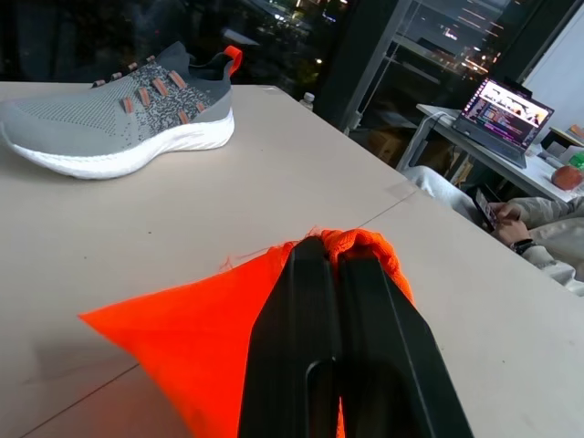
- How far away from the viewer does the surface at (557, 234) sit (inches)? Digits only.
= 37.0
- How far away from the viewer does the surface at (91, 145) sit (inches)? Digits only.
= 12.4
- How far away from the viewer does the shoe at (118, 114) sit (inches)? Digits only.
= 13.2
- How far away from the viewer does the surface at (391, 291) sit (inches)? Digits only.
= 2.8
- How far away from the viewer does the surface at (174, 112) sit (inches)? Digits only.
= 14.8
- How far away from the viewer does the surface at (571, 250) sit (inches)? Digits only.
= 35.3
